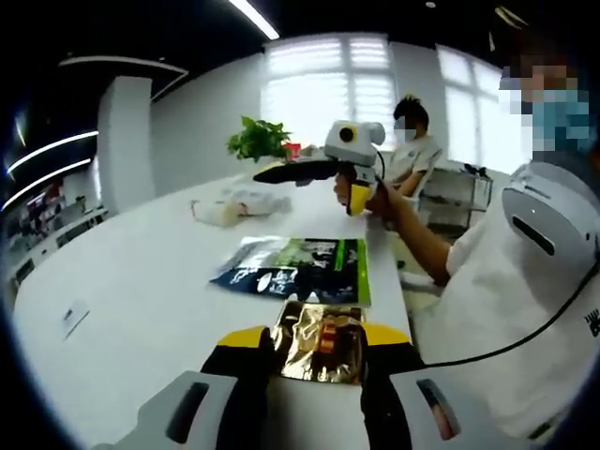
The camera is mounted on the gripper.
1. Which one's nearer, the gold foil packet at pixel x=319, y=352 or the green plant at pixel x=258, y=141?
gold foil packet
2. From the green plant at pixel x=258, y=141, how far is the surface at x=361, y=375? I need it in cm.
107.7
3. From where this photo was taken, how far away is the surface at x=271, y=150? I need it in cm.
96.7
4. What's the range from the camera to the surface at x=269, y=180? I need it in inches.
10.0
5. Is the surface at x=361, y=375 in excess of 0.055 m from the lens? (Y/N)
Y
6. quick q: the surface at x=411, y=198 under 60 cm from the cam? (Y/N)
N
